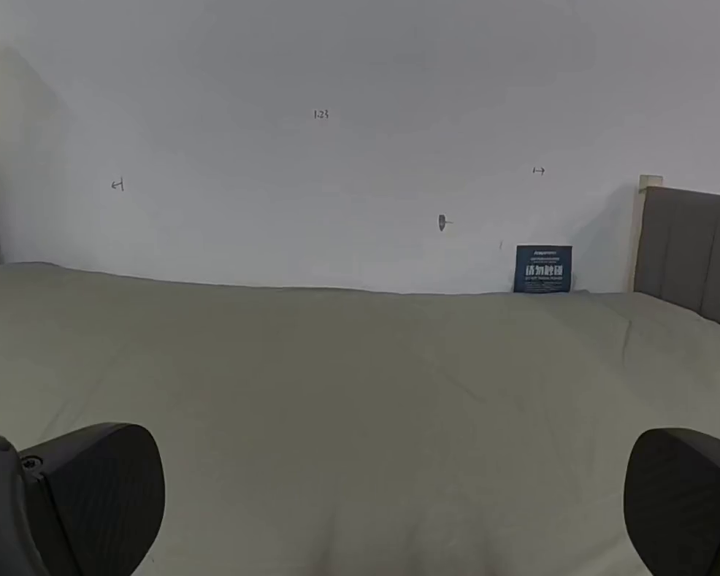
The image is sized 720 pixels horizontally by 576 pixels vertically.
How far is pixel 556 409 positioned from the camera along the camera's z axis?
20.95 inches

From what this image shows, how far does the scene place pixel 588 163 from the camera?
3.366 ft

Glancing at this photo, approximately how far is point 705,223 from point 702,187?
0.480 metres

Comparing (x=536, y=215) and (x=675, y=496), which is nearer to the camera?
(x=675, y=496)

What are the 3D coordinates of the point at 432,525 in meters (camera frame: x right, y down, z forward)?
(0.065, 0.236, 0.365)

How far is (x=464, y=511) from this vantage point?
14.96 inches

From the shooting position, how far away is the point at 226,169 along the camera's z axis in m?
1.088

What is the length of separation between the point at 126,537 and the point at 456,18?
119.8 centimetres

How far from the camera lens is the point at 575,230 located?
1.086 metres

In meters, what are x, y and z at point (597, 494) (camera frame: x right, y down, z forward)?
(0.248, 0.235, 0.371)

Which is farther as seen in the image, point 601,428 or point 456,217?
point 456,217

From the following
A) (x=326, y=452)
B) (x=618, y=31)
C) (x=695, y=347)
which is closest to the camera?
(x=326, y=452)

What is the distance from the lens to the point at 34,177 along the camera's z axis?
113.0 cm

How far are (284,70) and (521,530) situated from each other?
111.1 cm

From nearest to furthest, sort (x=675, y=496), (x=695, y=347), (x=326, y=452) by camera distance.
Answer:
(x=675, y=496)
(x=326, y=452)
(x=695, y=347)

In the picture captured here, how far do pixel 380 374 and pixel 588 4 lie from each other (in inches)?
45.67

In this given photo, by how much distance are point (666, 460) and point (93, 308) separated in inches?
41.59

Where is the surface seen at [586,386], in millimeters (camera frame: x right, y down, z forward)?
(346, 164, 577)

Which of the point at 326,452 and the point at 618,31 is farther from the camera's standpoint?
the point at 618,31

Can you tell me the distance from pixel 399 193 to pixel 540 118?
45.2 cm

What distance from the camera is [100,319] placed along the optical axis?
2.622ft

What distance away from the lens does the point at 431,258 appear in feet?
3.710

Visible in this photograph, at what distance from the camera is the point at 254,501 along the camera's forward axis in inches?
15.44
